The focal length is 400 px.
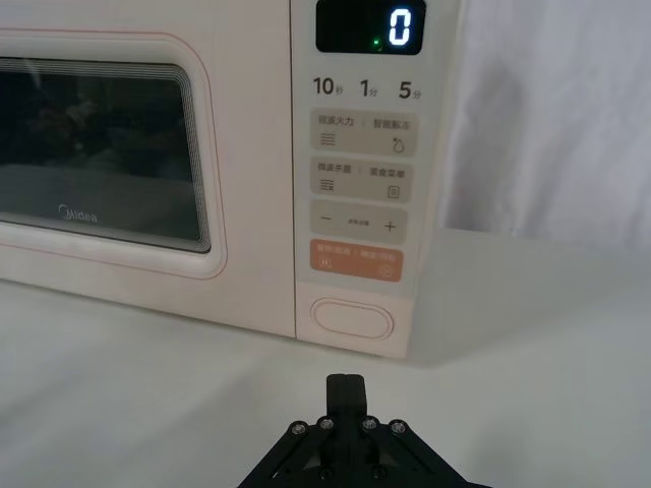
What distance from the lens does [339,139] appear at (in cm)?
22.0

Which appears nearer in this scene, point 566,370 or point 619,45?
point 566,370

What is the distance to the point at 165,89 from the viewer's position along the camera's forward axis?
0.237m

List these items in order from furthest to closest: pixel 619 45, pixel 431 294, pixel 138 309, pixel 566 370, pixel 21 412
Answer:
pixel 619 45 > pixel 431 294 > pixel 138 309 > pixel 566 370 > pixel 21 412

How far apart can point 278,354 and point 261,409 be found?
50 millimetres

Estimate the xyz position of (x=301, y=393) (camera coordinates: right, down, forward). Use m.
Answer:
(-0.015, 0.099, 0.269)

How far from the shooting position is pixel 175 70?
0.751 feet

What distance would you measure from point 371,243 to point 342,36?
0.375 feet

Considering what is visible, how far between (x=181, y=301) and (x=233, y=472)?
13.6 centimetres

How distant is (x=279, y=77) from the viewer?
213 millimetres

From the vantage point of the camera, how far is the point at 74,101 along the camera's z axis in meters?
0.257

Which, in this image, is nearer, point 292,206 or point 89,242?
point 292,206

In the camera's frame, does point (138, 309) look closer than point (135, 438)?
No

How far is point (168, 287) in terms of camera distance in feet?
1.008

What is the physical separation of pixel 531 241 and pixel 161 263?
40.9cm

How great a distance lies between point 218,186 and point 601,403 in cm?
29.3

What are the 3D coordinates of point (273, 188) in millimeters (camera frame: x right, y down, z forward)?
(-31, -35, 244)

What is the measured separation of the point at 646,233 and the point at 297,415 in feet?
1.753

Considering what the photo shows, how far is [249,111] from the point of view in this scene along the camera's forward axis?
0.226m

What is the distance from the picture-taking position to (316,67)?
20.6cm

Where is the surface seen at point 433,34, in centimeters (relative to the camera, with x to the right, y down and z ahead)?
(5.1, -10.0, 18.6)

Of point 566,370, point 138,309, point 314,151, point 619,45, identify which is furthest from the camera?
point 619,45

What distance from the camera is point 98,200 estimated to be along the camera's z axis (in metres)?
0.294
